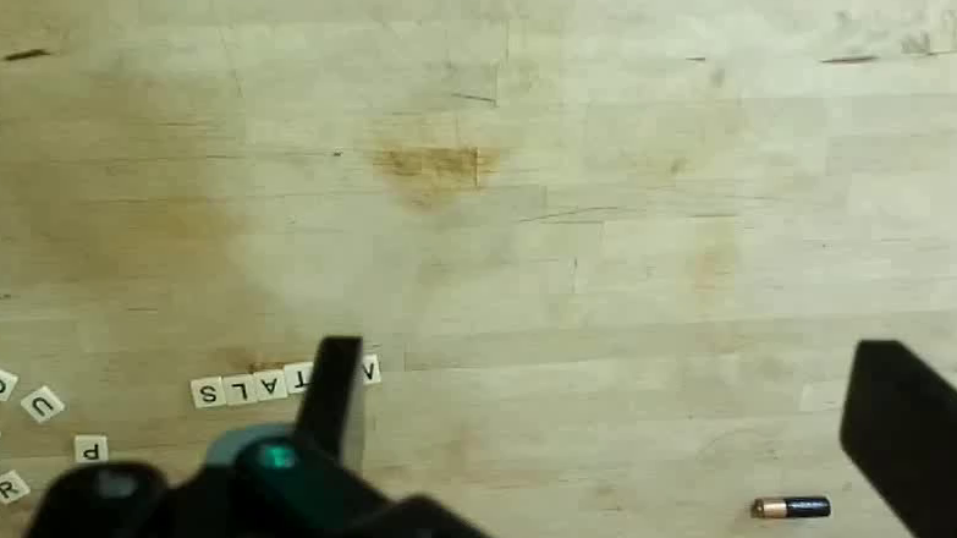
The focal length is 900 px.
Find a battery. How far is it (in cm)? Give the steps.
Pixel: (791, 508)
Edges: (751, 507), (830, 507)
Size in pixels = 830 - 751 = 79 px
Actual size ≈ 5.4 cm
Depth = focal length * actual size / size in pixels = 900 * 5.4 / 79 = 61.5 cm
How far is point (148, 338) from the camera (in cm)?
52.9
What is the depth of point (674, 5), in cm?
47.7
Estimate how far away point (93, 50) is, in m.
0.461
